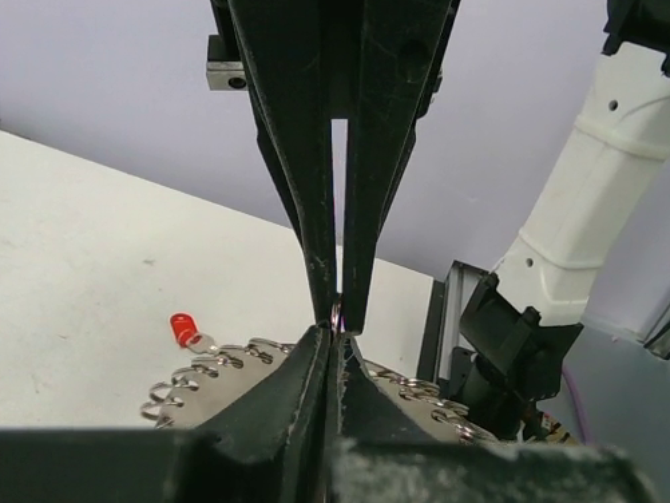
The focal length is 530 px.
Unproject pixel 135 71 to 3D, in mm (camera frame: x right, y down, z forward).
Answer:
(-279, -252, 755)

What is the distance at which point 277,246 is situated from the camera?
0.691 metres

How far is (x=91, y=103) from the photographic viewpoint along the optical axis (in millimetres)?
793

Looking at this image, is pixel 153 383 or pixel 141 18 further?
pixel 141 18

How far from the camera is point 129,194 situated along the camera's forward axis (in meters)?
0.718

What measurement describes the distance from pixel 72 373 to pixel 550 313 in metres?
0.385

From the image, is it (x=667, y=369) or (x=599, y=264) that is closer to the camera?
(x=599, y=264)

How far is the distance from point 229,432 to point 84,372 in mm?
418

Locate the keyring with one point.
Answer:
[183, 329]

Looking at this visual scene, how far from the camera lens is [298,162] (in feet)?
0.452

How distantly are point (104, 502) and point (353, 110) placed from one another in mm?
116

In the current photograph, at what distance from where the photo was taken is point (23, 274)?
1.727 feet

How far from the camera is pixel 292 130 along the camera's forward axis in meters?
0.134

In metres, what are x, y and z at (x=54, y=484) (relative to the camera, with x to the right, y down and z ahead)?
(-0.017, 0.014, 0.031)

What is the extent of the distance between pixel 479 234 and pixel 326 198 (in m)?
0.623

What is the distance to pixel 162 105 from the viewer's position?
76.5cm

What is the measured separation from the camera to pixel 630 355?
66.7cm

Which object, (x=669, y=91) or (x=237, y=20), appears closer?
(x=237, y=20)
